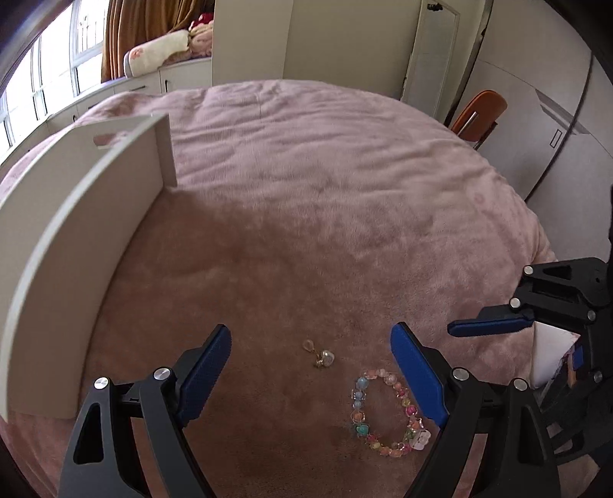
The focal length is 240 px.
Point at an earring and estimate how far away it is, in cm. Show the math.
Location: (326, 357)
Opposite edges: (302, 347), (332, 364)
Size in pixels = sqrt((332 - 302)**2 + (364 - 347)**2) = 34 px
True size ~ 2.7 cm
Distance = focal length * true size / size in pixels = 240 * 2.7 / 34 = 19.1 cm
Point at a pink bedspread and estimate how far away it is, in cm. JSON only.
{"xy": [328, 215], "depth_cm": 25.9}
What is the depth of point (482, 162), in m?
0.407
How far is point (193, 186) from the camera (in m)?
0.253
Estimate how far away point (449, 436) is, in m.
0.044
